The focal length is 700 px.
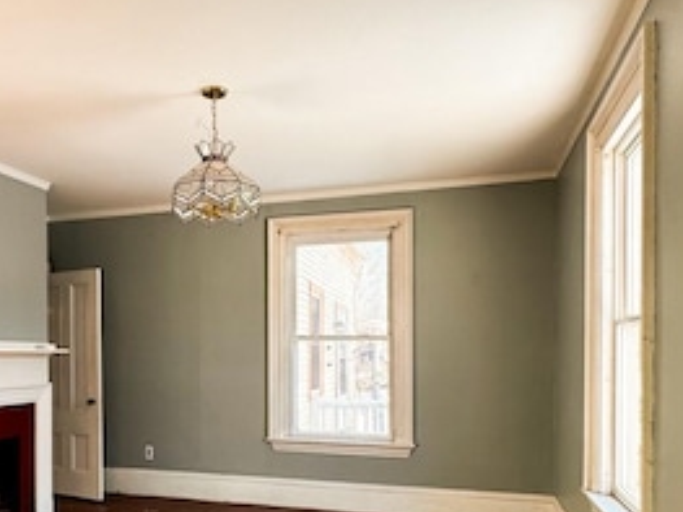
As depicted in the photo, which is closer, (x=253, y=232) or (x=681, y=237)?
(x=681, y=237)

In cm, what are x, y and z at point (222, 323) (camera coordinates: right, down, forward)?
(-100, 57, 557)

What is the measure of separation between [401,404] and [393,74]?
272 centimetres

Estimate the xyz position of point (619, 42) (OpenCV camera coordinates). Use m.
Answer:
(1.05, -0.80, 3.16)

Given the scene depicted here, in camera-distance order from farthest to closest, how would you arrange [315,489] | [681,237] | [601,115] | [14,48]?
[315,489], [601,115], [14,48], [681,237]

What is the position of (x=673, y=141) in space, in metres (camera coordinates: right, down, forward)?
(0.95, -0.31, 2.36)

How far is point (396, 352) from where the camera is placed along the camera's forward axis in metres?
5.34

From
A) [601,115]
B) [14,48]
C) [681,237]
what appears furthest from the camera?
[601,115]

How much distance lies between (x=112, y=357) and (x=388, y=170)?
276cm

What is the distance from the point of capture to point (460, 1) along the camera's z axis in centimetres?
273

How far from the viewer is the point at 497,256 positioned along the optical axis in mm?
5306

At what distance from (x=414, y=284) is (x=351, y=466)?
145 cm

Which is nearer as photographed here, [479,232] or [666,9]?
[666,9]

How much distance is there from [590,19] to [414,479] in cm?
338

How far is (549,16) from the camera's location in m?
2.91

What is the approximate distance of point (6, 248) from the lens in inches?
172

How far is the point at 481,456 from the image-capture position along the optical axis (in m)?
5.13

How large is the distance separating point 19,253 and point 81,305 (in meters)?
1.03

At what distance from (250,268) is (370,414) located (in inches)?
58.4

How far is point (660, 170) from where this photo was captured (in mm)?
2469

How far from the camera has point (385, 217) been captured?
547cm

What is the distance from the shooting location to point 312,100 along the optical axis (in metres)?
3.61

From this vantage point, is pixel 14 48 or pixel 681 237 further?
pixel 14 48
